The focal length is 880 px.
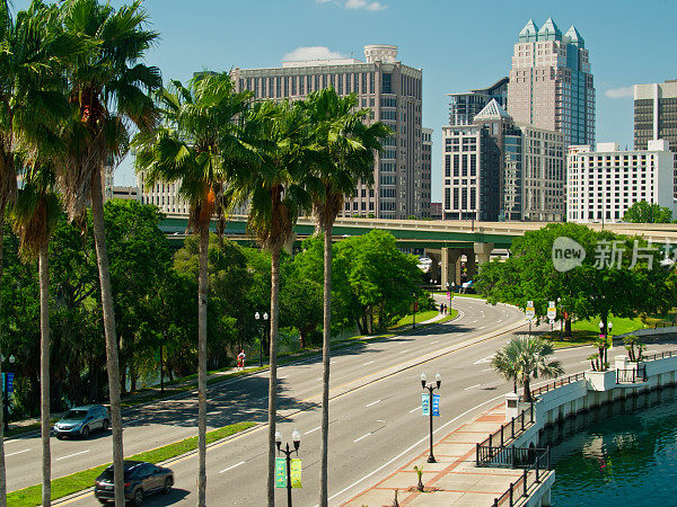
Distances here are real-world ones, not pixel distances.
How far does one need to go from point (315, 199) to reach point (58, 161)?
1092 cm

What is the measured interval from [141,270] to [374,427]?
59.0 feet

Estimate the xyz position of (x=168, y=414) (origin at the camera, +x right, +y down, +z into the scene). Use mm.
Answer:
(-10006, 9478, 51897)

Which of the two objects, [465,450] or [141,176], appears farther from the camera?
[465,450]

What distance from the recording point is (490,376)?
64037 millimetres

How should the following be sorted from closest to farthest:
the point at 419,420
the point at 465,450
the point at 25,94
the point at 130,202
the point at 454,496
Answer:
the point at 25,94 → the point at 454,496 → the point at 465,450 → the point at 419,420 → the point at 130,202

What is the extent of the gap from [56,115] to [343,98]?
13.2 metres

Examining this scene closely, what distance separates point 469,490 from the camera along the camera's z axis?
3515 centimetres

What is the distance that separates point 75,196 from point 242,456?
78.9 feet

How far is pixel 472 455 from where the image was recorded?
41.1 metres

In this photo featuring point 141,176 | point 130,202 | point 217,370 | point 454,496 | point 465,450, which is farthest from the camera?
point 217,370

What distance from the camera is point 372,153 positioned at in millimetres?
31611

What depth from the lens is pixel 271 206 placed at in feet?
90.0

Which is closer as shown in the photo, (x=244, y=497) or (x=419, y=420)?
(x=244, y=497)

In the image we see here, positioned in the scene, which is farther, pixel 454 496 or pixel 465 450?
pixel 465 450

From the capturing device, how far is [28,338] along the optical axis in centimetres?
5176

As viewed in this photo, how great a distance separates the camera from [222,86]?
81.7 ft

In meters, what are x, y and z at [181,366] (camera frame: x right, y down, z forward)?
(-12.88, 9.28, 72.06)

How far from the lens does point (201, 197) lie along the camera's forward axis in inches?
989

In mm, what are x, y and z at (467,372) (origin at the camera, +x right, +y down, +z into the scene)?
(9723, 8957, 65931)

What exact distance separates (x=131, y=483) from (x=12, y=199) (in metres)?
17.1

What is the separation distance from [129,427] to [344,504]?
60.8ft

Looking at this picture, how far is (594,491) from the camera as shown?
46.4 m
